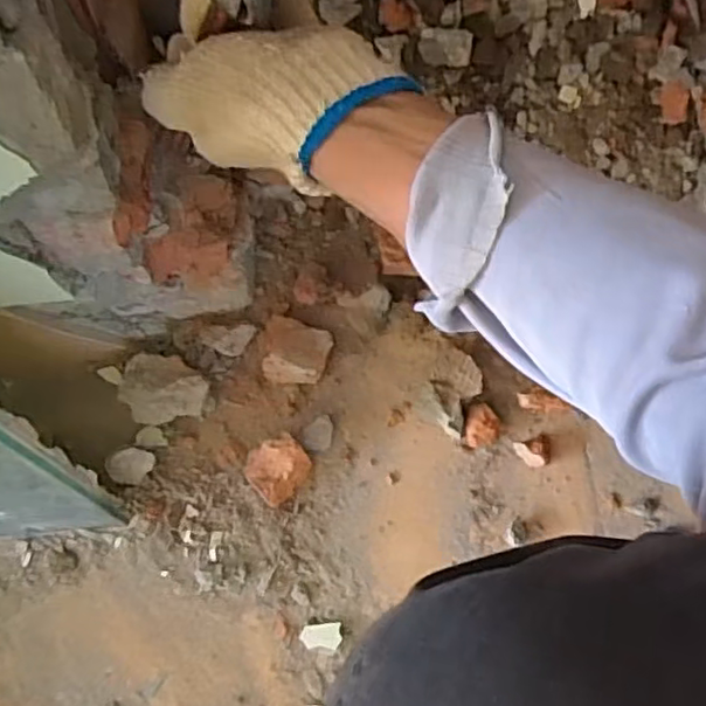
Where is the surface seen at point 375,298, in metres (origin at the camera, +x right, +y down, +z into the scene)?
(0.017, -0.040, 0.524)

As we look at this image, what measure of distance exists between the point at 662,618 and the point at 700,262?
13.7cm

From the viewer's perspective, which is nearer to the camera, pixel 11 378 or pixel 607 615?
pixel 607 615

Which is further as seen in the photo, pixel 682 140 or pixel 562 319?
pixel 682 140

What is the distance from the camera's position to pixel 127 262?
0.452 m

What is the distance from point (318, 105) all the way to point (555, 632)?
21.9 centimetres

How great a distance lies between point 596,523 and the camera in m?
0.495

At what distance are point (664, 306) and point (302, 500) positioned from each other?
0.327 meters

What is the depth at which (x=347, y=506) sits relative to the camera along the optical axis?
19.89 inches

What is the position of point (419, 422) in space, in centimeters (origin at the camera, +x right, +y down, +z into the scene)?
(4.8, 5.1, 52.3)

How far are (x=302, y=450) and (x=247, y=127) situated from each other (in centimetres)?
25.3

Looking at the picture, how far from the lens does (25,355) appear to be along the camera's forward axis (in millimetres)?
536

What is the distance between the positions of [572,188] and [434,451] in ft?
0.939

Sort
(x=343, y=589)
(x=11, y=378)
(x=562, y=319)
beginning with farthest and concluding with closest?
(x=11, y=378)
(x=343, y=589)
(x=562, y=319)

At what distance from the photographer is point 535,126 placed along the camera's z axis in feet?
1.873

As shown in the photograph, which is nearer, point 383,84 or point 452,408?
point 383,84

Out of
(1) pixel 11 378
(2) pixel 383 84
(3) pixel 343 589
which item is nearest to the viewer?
(2) pixel 383 84

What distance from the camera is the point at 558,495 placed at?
0.503 meters

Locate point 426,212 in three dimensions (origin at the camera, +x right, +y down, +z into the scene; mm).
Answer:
(28, -53, 273)

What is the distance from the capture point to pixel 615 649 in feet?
0.445

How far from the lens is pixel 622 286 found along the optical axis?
24.0 centimetres

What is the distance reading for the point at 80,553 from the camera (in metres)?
0.498

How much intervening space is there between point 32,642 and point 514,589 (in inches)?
17.44
